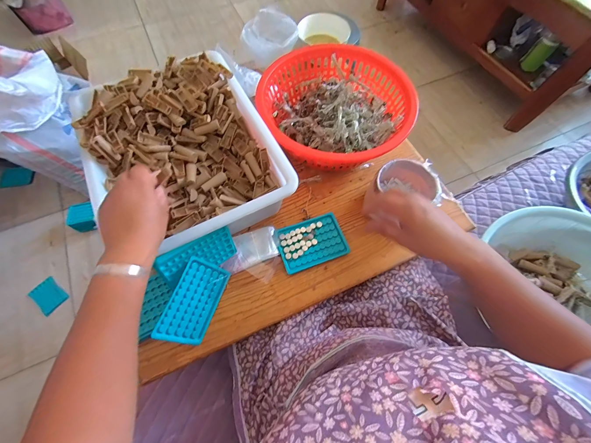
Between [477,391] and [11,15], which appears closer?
[477,391]

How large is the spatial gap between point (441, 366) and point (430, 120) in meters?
1.434

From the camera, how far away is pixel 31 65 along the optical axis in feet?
2.728

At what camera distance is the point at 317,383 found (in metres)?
0.281

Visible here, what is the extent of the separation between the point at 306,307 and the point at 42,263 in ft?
3.853

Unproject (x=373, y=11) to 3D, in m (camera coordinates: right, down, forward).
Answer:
(0.526, -1.416, 1.744)

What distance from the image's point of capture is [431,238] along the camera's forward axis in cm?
32.9

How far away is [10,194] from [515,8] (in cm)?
236.1

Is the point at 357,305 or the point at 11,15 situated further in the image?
the point at 11,15

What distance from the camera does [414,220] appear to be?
336 mm

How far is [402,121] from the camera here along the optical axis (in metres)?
0.527

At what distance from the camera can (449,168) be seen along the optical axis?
1303 millimetres

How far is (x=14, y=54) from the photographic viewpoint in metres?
0.901

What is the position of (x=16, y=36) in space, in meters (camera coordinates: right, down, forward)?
(-1.482, -0.986, 1.381)

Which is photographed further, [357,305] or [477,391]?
[357,305]

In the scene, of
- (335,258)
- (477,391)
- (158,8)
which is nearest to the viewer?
(477,391)

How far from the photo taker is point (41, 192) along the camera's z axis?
112.9 centimetres

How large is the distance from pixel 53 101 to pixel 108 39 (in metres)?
0.999

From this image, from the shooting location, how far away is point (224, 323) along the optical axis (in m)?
0.469

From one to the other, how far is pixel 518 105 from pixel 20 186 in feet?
7.653

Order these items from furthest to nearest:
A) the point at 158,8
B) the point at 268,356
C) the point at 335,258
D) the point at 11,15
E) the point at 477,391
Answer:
the point at 158,8
the point at 11,15
the point at 335,258
the point at 268,356
the point at 477,391

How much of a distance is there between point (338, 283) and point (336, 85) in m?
0.442

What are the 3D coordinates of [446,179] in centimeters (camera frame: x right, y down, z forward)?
(78.3, -21.7, 134.5)
